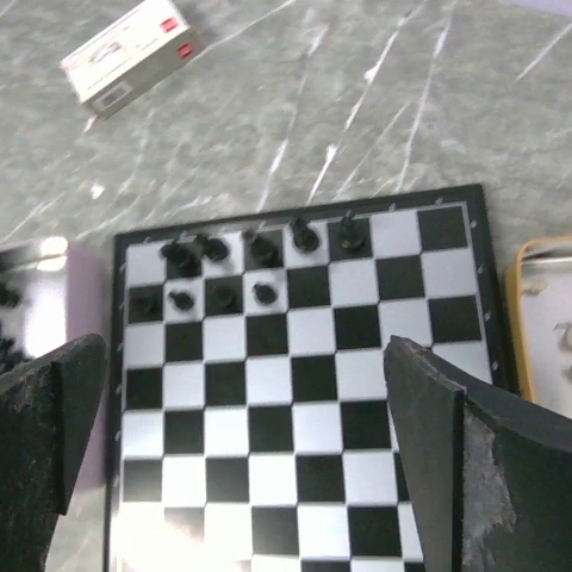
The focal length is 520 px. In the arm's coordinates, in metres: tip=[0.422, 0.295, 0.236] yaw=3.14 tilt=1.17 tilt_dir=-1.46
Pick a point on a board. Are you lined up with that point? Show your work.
Board: pixel (256, 482)
Spot straight below the gripper: (336, 398)
Gap right in the image ≈ -0.054 m
Gap up in the image ≈ -0.053 m
Image right, in the arm's axes = (cos(yaw), sin(yaw)) = (cos(3.14), sin(3.14)) = (-1.000, 0.002)
Image up, in the arm's axes = (-sin(yaw), cos(yaw)) = (-0.002, -1.000)
Move = gap right * image right + gap up * image up = -0.054 * (-1.000, 0.002) + (-0.053) * (-0.002, -1.000) = (0.054, 0.053) m
Target = tip + move = (0.422, 0.295) + (0.054, 0.053) = (0.476, 0.348) m
Length of the move = sqrt(0.054^2 + 0.053^2) = 0.076 m
Lined up (within 0.02 m)? 0.076 >= 0.02, so no
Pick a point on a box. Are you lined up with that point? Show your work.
Box: pixel (148, 44)
Spot straight below the gripper: (336, 398)
Gap right in the image ≈ -0.144 m
Gap up in the image ≈ 0.295 m
Image right, in the arm's axes = (cos(yaw), sin(yaw)) = (cos(3.14), sin(3.14)) = (-1.000, 0.002)
Image up, in the arm's axes = (-sin(yaw), cos(yaw)) = (-0.002, -1.000)
Move = gap right * image right + gap up * image up = -0.144 * (-1.000, 0.002) + 0.295 * (-0.002, -1.000) = (0.143, -0.295) m
Target = tip + move = (0.422, 0.295) + (0.143, -0.295) = (0.565, 0.000) m
Length of the move = sqrt(0.143^2 + (-0.295)^2) = 0.328 m
Lined up (within 0.02 m)? 0.328 >= 0.02, so no
